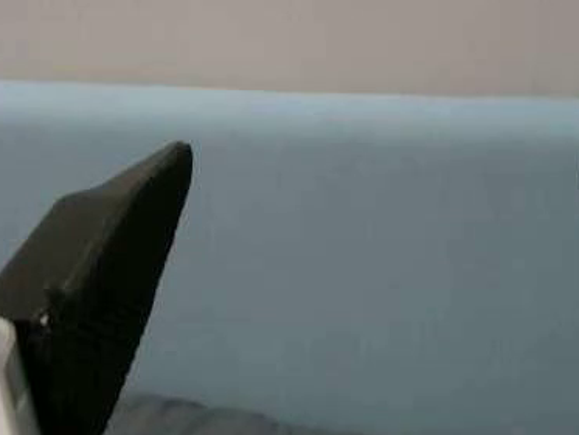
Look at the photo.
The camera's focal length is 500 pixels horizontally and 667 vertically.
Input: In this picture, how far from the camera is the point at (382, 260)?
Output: 68.4 centimeters
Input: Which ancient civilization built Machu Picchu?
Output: The Inca.
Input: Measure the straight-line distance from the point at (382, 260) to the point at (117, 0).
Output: 54.3 centimeters
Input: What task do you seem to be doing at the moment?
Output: No clear task is visible, since the gripper isn't seen holding or touching anything.
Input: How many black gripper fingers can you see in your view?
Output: Just one.
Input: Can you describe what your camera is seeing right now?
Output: A dark, pointed gripper finger juts in from the left in front of a smooth blue-grey surface, with a beige area above it and something dark grey and soft-looking at the bottom.
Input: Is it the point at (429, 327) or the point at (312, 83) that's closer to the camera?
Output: the point at (429, 327)
